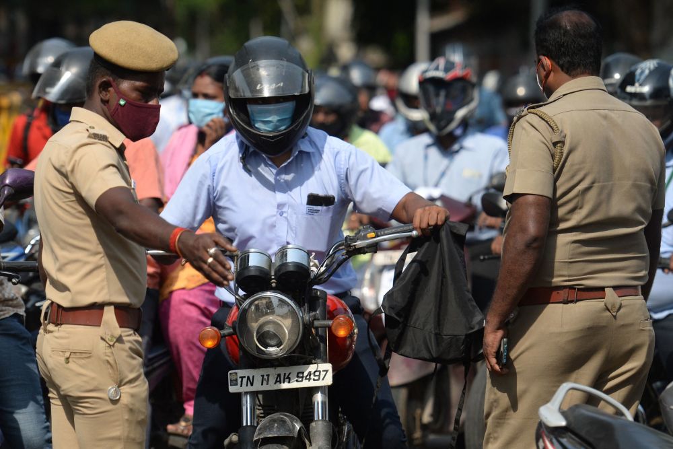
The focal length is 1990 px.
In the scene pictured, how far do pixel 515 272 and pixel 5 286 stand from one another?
2.63 m

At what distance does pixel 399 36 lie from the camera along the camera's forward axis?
78.2 meters

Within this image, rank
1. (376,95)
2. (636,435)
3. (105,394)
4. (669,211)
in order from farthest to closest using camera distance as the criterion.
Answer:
(376,95) → (669,211) → (105,394) → (636,435)

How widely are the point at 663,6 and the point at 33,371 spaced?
130 ft

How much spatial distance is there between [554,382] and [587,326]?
0.28 metres

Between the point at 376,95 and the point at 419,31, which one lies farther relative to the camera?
the point at 419,31

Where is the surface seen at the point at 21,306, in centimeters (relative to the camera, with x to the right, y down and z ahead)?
(-148, 39, 936)

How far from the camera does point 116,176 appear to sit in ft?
23.5

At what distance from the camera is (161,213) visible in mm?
9031

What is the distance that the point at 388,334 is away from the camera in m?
8.55

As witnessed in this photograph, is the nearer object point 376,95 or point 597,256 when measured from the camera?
point 597,256

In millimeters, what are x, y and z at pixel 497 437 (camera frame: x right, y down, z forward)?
(668, 881, 8258)

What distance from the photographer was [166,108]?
61.3 feet

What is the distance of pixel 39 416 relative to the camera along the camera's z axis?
8859mm

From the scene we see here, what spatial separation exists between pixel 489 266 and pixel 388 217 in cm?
426

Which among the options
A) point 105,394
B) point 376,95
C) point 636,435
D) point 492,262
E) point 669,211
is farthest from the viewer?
point 376,95

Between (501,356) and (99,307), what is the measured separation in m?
1.71

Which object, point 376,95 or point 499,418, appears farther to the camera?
point 376,95

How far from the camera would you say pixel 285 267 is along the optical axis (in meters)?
7.48

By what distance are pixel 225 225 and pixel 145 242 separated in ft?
7.13

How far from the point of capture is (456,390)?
12.6 m

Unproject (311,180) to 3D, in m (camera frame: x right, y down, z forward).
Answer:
(-0.11, -0.20, 9.08)

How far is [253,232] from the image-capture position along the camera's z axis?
8.96 metres
